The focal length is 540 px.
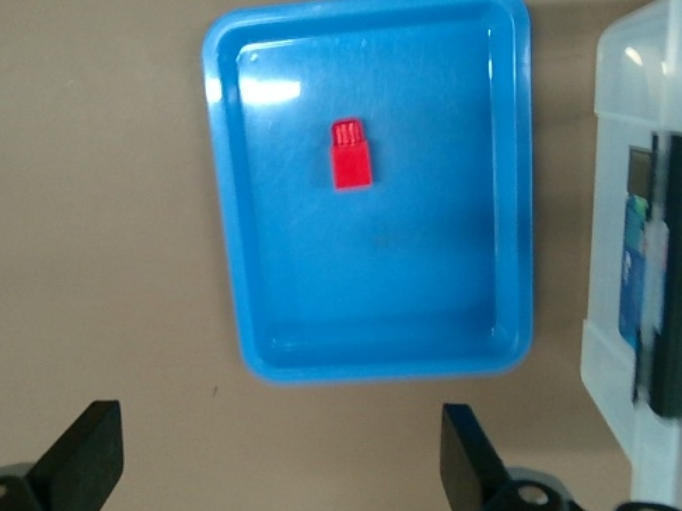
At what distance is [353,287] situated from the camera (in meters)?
0.516

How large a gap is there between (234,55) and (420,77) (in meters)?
0.161

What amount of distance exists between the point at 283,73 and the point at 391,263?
0.197m

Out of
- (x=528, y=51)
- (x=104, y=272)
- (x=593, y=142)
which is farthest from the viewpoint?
(x=104, y=272)

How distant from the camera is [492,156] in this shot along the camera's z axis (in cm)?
48.0

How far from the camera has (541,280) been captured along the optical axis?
51.0cm

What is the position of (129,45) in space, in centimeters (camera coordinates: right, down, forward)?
(-18.5, -18.4, 45.7)

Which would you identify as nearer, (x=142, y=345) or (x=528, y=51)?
(x=528, y=51)

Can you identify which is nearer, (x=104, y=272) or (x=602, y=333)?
(x=602, y=333)

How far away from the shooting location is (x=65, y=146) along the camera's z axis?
48.1cm

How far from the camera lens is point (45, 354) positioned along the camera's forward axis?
539mm

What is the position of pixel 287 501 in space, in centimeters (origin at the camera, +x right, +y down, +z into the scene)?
(-5.7, 25.9, 58.0)

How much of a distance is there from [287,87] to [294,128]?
0.035 metres

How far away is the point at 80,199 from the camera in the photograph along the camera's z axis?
495 millimetres

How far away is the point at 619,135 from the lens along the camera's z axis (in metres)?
0.408

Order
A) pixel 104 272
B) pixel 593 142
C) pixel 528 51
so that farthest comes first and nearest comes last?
pixel 104 272
pixel 593 142
pixel 528 51

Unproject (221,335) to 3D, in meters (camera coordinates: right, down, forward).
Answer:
(-0.117, 0.078, 0.530)

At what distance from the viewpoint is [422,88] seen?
466 millimetres

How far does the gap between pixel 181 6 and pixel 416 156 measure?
24.1 cm

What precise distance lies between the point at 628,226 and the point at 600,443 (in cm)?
26.3

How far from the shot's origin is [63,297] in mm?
521

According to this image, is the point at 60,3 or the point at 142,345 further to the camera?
the point at 142,345

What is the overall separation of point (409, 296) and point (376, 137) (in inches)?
5.95
